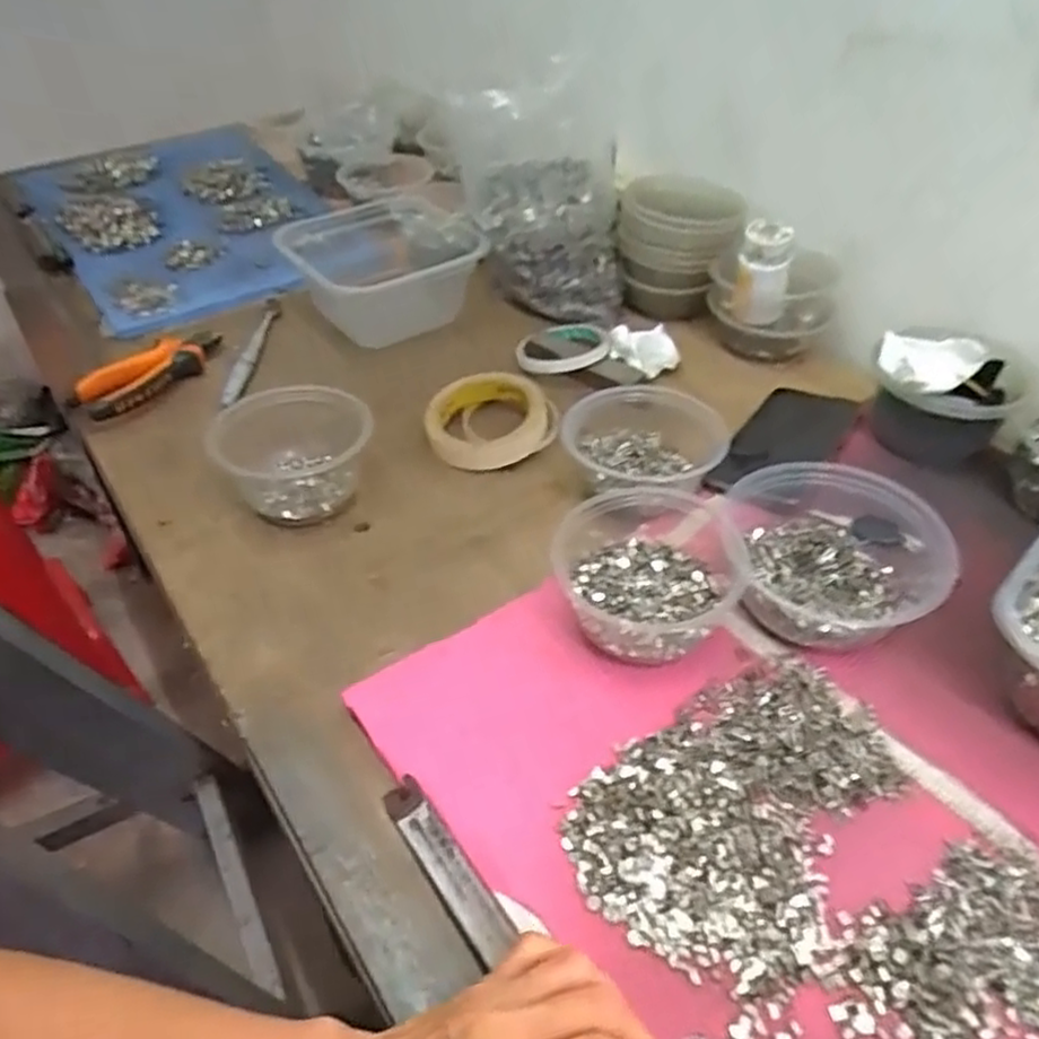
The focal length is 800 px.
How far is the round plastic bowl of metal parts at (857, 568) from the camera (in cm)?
51.0
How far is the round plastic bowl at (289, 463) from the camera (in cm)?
60.3
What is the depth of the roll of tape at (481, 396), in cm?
67.4
